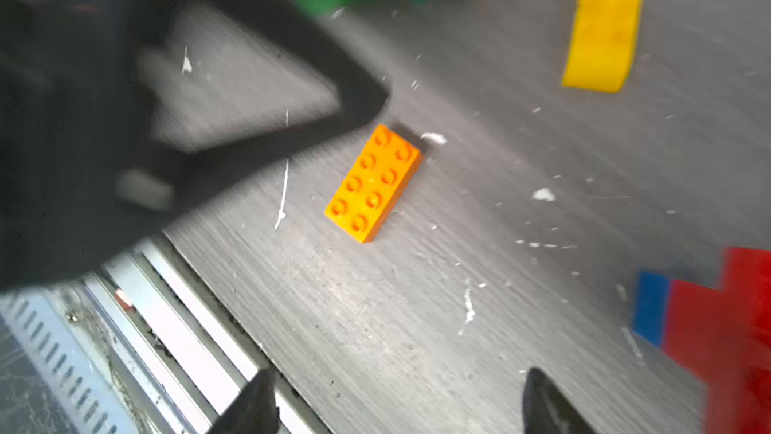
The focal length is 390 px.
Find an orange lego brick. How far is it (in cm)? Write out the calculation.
Location: (374, 184)
Endpoints: (345, 230), (402, 138)
Size in the image = √((402 - 345)² + (230 - 138)²) = 108 px
True size ≈ 6.2 cm
Depth = focal length · true size / size in the image = 390 · 6.2 / 108 = 22.4 cm
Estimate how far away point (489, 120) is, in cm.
24.0
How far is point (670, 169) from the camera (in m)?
0.21
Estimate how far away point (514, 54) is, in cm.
24.1
